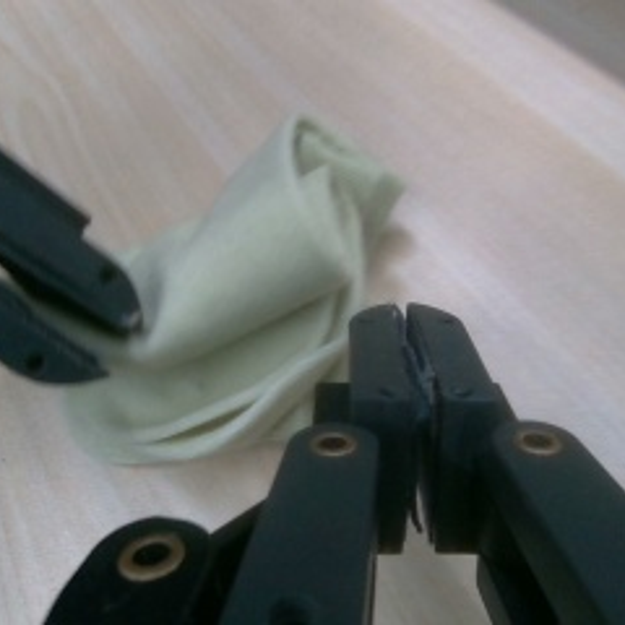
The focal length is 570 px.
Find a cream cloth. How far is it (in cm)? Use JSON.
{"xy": [246, 279], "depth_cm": 10.1}
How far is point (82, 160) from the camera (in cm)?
19.1
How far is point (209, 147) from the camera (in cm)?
18.1
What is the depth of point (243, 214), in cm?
9.9
